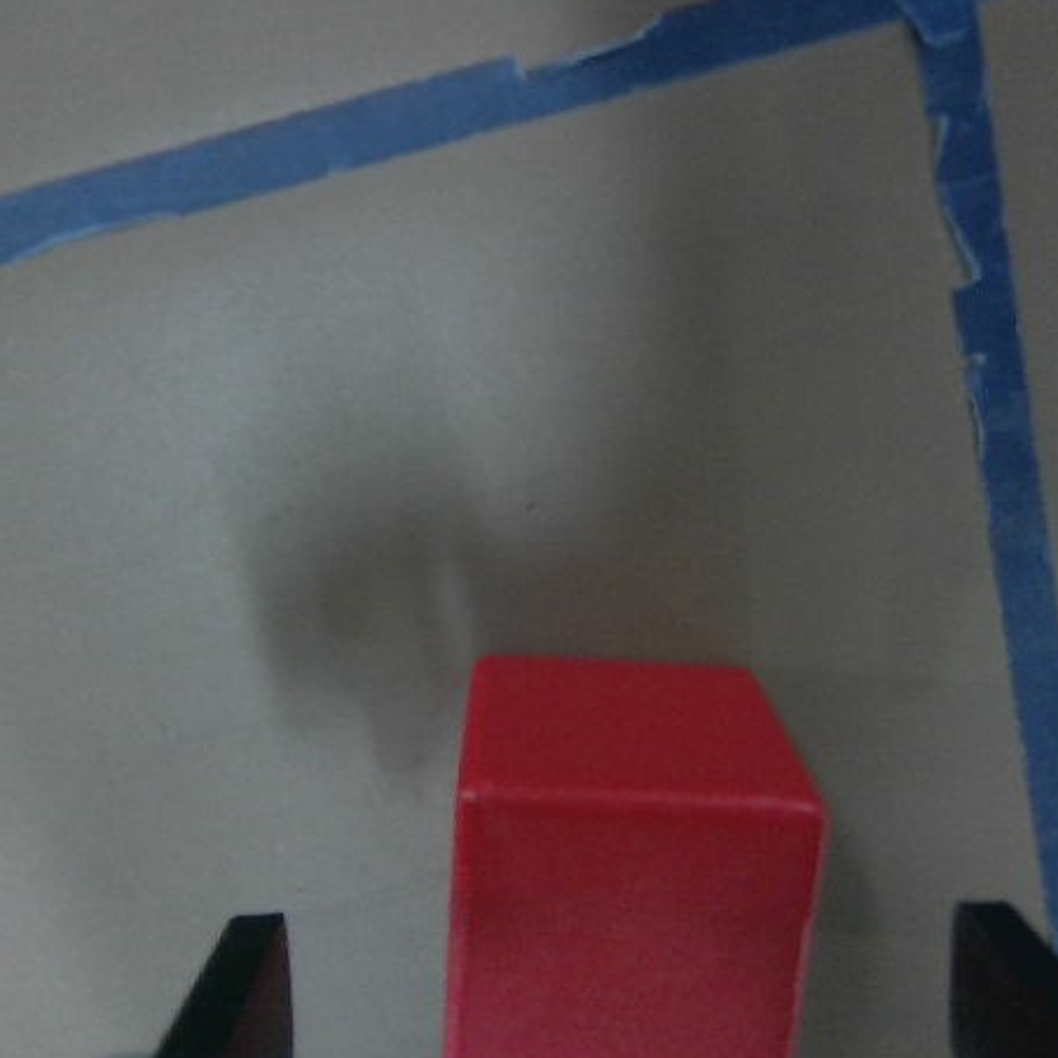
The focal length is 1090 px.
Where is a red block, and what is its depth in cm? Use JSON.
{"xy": [640, 825], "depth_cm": 13.8}
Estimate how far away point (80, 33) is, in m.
0.154
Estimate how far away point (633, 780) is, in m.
0.144
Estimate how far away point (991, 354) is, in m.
0.170
